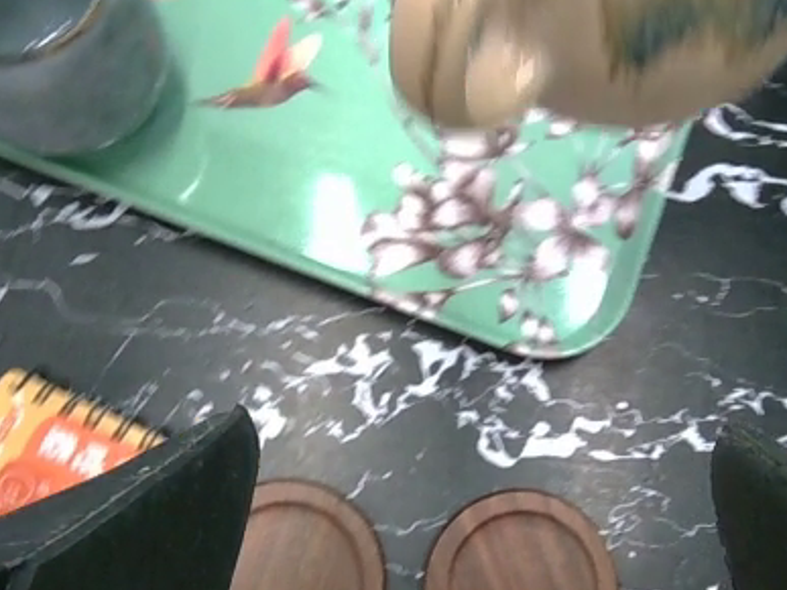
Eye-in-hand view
(1) After a left-right mirror of this image, would the grey mug sit in the right or left half?
Solution: right
(2) In a vertically flipped version of this photo, is the grey mug on the left or right?
Solution: left
(3) Sweeping sideways from the photo's centre, which direction gets you to the orange-brown coaster @ x=519, y=588 before you hit the edge, left or right?
Solution: right
(4) Would the orange-brown coaster @ x=519, y=588 get closer to the centre if the camera's view shifted left?
Solution: no
